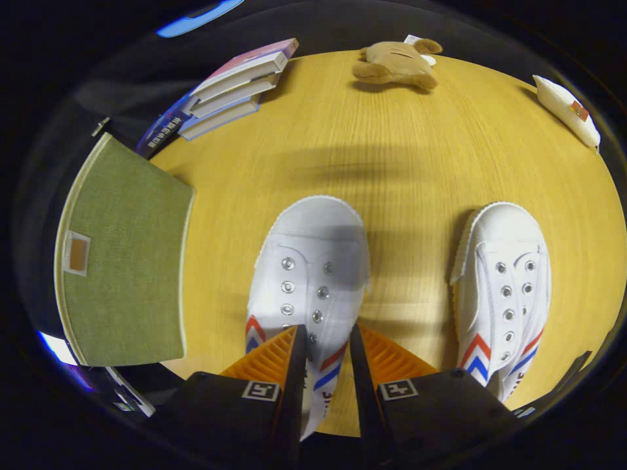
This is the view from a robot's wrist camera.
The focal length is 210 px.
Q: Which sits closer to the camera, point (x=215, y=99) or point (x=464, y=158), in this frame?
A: point (x=464, y=158)
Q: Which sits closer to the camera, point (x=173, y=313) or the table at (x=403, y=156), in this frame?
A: the table at (x=403, y=156)
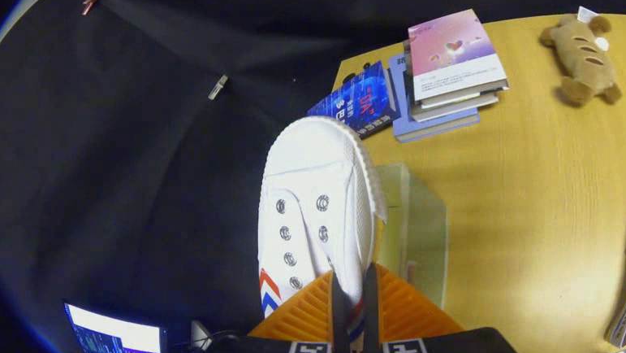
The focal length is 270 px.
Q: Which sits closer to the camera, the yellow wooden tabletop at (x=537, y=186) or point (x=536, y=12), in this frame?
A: the yellow wooden tabletop at (x=537, y=186)
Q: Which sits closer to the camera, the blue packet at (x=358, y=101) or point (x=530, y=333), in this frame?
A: point (x=530, y=333)
